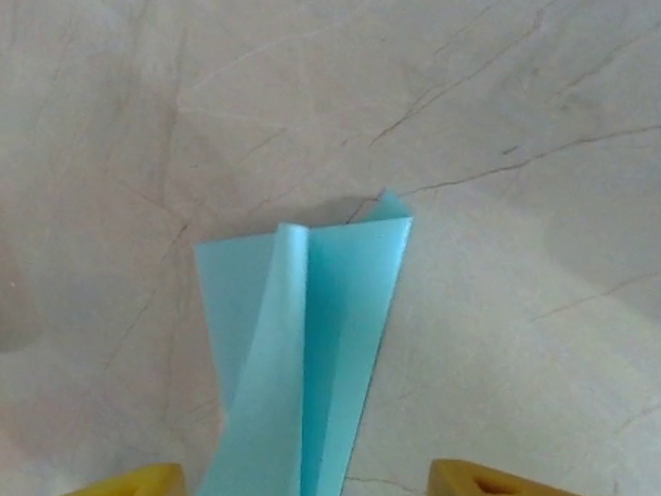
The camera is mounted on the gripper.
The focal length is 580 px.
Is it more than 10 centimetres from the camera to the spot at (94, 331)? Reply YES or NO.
YES

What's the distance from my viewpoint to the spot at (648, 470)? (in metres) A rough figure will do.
The spot at (648, 470) sits about 0.12 metres away.

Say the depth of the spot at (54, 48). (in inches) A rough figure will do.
That's 10 inches.

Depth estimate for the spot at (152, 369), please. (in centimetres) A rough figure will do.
24 centimetres from the camera.

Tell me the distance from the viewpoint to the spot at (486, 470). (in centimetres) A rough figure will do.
Roughly 8 centimetres from the viewpoint.

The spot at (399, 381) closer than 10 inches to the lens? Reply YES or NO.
YES

